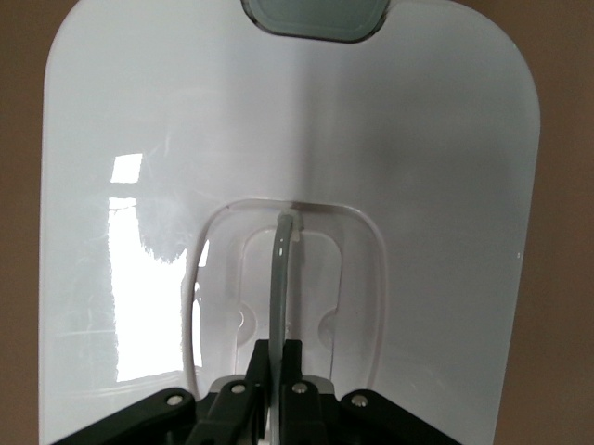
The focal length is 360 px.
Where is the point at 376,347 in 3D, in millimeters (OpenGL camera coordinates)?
(40, -63, -186)

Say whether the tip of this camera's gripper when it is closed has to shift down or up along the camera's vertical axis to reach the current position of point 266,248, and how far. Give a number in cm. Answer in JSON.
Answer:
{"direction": "up", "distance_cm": 5.1}

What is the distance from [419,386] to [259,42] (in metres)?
0.191

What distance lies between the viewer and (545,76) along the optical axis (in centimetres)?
31.9

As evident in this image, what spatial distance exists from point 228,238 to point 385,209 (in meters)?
0.078

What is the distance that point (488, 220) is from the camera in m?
0.183

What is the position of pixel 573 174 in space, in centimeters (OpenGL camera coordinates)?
(25.4, 4.8, -33.2)

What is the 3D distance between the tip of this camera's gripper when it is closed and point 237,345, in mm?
27

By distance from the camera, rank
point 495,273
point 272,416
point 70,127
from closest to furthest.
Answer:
point 272,416 < point 70,127 < point 495,273

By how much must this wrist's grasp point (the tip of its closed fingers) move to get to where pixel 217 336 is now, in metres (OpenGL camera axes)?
(-0.031, 0.007, -0.015)

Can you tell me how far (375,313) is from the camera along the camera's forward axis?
0.184 m

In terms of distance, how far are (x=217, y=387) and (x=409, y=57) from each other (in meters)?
0.167

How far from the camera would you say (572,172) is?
1.088 feet

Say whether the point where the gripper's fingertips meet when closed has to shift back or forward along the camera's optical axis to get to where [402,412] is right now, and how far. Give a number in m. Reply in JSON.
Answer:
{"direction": "back", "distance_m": 0.060}

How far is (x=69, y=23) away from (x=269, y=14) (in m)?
0.088

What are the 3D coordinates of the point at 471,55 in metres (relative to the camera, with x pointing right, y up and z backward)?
(0.083, 0.083, -0.172)

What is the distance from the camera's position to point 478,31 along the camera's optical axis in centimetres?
17.1

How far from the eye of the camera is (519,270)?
0.616 feet

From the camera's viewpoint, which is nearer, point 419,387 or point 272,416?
point 272,416

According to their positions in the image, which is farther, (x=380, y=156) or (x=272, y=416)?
(x=380, y=156)

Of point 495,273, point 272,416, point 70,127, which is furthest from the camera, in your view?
point 495,273

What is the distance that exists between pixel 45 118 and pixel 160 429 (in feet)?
0.474

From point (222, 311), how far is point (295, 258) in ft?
0.147

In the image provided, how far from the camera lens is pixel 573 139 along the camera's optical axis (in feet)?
1.075

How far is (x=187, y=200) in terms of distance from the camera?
0.171 metres

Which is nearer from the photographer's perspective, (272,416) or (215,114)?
(272,416)

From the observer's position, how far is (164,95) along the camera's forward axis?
165 millimetres
